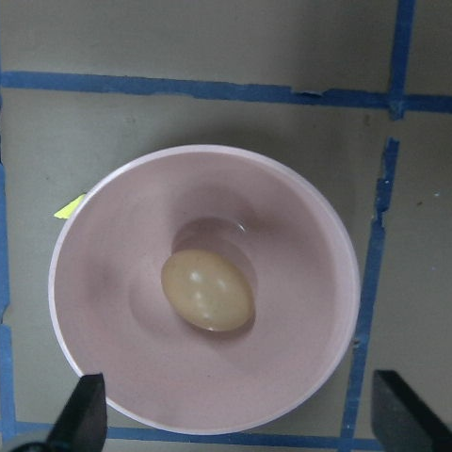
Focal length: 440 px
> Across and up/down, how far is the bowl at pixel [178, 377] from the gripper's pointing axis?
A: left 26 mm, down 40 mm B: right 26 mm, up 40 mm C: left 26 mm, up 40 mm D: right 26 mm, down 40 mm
A
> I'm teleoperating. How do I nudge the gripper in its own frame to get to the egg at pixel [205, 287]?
left 11 mm, up 15 mm, forward 85 mm
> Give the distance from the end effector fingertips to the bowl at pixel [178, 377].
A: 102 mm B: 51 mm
A
